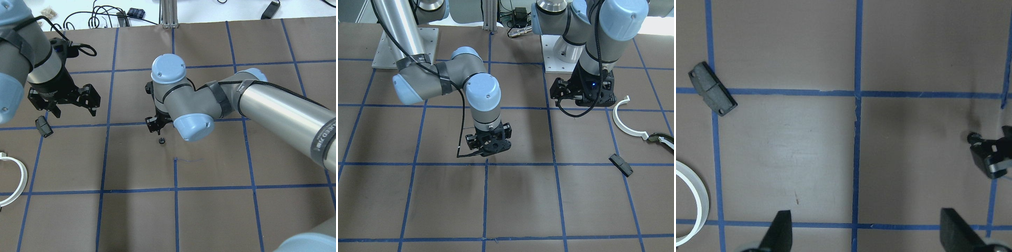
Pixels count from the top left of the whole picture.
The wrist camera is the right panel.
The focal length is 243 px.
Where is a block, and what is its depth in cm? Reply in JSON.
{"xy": [711, 90], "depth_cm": 39.3}
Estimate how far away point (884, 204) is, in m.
0.43
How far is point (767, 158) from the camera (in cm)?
42.2
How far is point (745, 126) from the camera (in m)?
0.41
